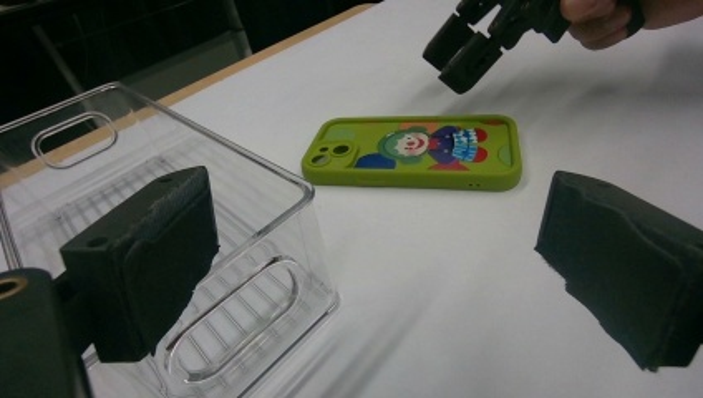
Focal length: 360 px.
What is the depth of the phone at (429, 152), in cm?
25.9
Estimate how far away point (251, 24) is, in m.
2.253
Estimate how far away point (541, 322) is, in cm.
16.3
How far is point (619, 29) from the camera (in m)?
0.253
